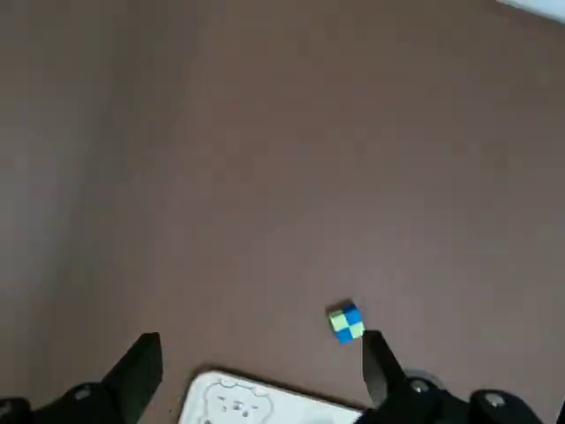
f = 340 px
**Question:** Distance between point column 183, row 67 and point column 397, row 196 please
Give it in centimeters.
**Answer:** around 33.7 centimeters

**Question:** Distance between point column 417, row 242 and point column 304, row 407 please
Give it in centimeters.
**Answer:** around 29.2 centimeters

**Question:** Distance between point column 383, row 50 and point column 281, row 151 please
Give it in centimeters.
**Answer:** around 19.2 centimeters

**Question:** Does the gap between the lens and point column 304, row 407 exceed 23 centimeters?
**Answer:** yes

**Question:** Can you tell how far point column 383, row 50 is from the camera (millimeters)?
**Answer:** around 456 millimeters

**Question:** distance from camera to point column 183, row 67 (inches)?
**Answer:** around 17.5 inches

